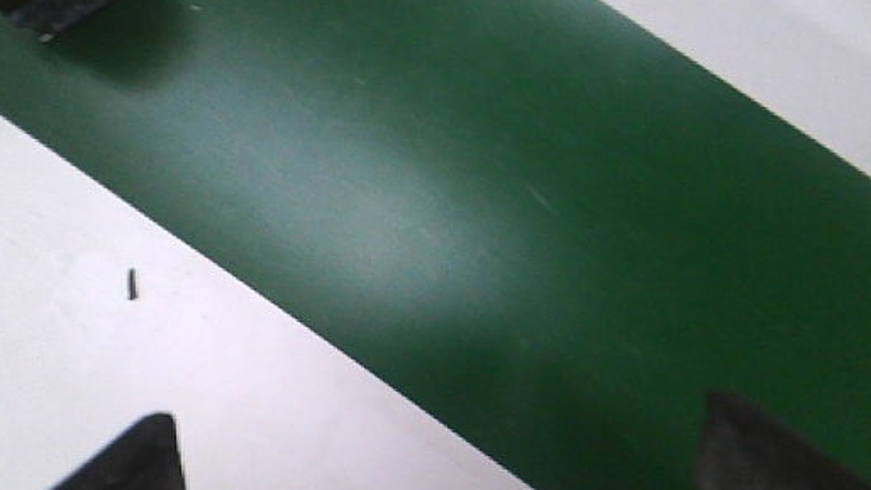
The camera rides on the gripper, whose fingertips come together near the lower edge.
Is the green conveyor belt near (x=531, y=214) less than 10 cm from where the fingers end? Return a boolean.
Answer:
false
